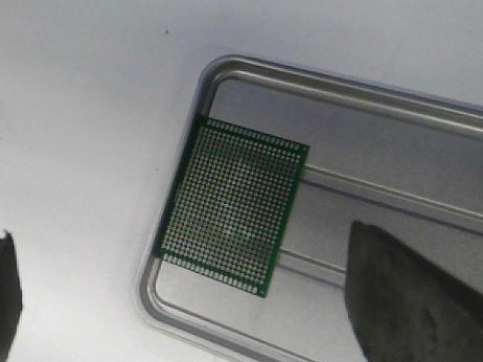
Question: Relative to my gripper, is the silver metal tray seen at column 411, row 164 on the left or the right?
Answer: right

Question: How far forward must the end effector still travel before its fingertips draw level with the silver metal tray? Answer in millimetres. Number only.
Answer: 137

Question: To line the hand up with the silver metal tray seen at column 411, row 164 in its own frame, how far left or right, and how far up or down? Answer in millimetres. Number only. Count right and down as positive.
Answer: [114, 36]

